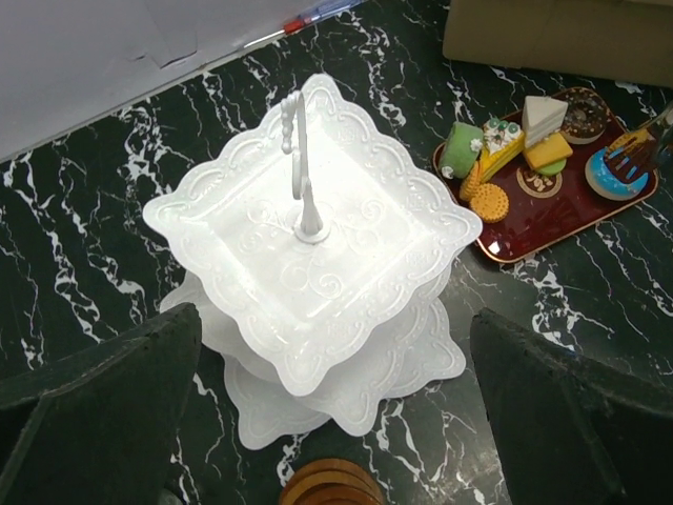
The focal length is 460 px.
> Is the distance from the camera to point (73, 485) greater than the distance to point (459, 176)? Answer yes or no.
No.
> distance point (459, 176) and point (105, 324)
Roughly is fine. Tell me briefly.
The distance is about 44 cm.
> How far is it from point (86, 448) over to point (616, 458)? Roughly is fine. Tell me briefly.
Approximately 9 cm.
